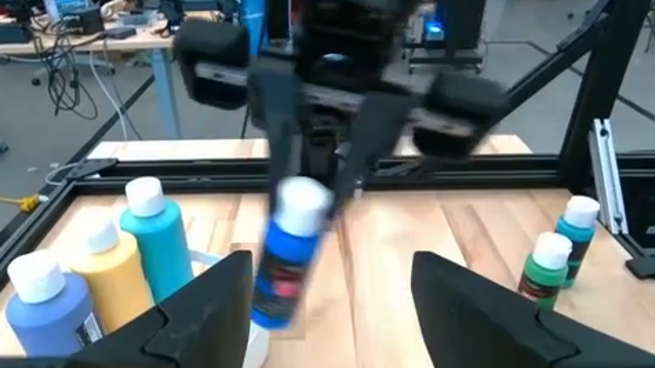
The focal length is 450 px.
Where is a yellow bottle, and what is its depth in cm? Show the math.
Position in the image: (105, 261)
Edge pixels: (88, 284), (140, 255)
Span in the image = sqrt((140 - 88)^2 + (284 - 255)^2) = 60 px
Actual span ≈ 3.9 cm
Depth = focal length * actual span / span in the image = 450 * 3.9 / 60 = 29.2 cm
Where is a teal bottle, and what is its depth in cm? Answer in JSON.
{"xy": [150, 221], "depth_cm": 34.9}
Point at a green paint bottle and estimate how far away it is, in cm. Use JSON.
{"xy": [546, 269], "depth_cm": 39.4}
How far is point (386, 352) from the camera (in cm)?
41.3
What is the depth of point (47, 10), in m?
2.019
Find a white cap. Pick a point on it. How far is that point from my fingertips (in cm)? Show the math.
Where the fingertips would meet: at (336, 275), depth ≈ 11.0 cm
White cap: at (35, 270), depth ≈ 26.8 cm
Forward = object depth - fingertip depth = 26.8 - 11.0 = 15.8 cm
Right of the fingertips ≈ -16.7 cm
Down from the fingertips ≈ 2.5 cm
Straight-line distance = sqrt(forward^2 + right^2 + down^2) = sqrt(15.8^2 + (-16.7)^2 + 2.5^2) = 23.1 cm
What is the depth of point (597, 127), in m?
0.586
